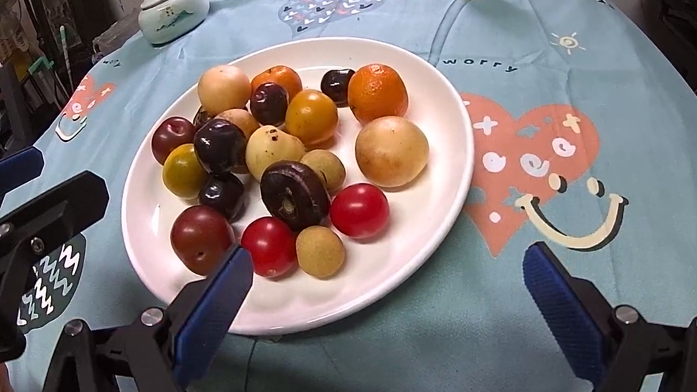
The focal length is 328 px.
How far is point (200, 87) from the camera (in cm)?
22.1
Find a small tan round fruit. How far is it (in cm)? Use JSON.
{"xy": [320, 250], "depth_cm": 15.9}
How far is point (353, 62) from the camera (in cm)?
28.3
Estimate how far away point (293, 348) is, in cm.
14.8
